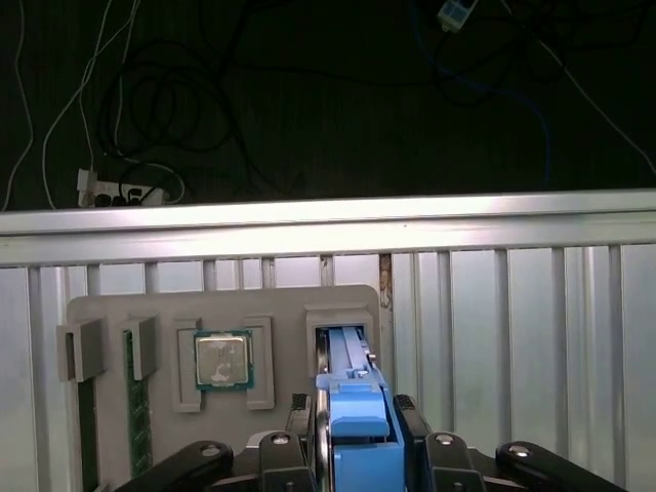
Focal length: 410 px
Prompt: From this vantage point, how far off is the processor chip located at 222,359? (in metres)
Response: About 0.255 metres

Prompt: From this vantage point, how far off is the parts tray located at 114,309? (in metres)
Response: About 0.265 metres

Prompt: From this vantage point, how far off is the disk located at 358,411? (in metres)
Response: About 0.126 metres

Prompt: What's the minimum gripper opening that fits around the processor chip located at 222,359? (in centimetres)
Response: About 3.6 centimetres

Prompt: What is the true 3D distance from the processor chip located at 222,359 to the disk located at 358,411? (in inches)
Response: About 5.9 inches

